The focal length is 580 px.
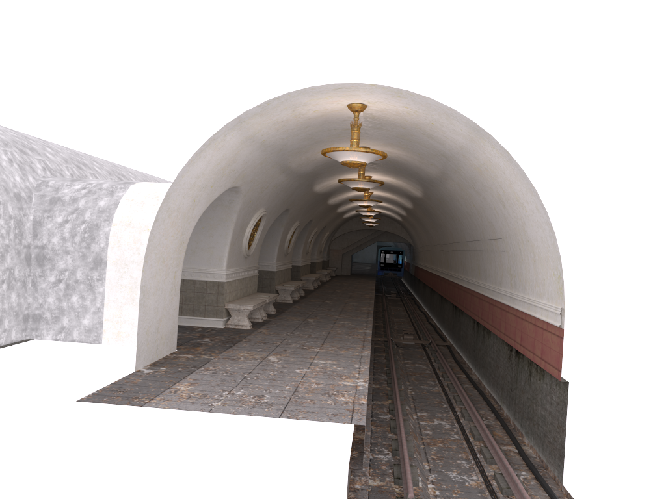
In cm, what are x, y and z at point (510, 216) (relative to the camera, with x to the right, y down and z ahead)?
(286, -54, 928)

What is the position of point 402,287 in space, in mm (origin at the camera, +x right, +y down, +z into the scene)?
(5486, 2986, 45259)

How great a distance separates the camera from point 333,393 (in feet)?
23.8

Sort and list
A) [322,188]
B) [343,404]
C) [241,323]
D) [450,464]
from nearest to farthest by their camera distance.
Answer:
[343,404], [450,464], [241,323], [322,188]

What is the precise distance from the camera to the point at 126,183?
1046 cm

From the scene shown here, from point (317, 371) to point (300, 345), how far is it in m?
2.19

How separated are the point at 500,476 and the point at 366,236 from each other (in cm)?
3025

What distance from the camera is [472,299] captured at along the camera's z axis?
14414 millimetres

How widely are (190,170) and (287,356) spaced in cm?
342

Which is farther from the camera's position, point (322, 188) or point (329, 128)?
point (322, 188)

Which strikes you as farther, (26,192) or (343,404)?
(26,192)

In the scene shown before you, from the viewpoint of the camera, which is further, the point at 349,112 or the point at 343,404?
the point at 349,112

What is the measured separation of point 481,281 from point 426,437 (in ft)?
16.3

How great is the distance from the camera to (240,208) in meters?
11.8

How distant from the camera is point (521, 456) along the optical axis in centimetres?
824

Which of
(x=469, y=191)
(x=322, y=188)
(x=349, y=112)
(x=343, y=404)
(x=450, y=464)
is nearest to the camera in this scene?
(x=343, y=404)

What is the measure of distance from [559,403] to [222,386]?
14.6 feet

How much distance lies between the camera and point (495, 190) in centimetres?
934

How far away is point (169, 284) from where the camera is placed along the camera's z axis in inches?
350

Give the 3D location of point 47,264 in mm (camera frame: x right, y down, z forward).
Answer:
(-4760, 255, 9626)

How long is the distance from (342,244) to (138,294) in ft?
92.6

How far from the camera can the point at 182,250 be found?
9252 millimetres

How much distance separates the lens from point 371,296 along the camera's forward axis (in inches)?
881
